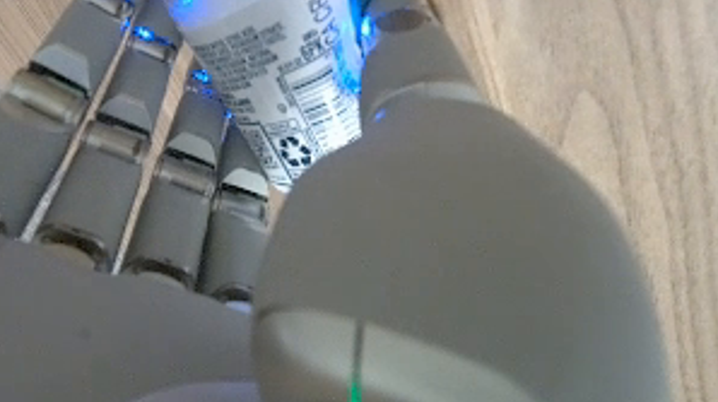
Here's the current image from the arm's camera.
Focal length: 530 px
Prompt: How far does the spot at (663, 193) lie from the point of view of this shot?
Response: I'd say 19.4 cm.

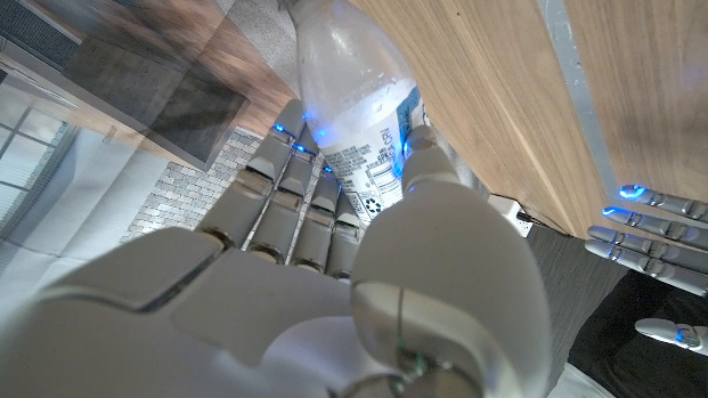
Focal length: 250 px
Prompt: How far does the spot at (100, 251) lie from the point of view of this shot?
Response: I'd say 34.0 cm.

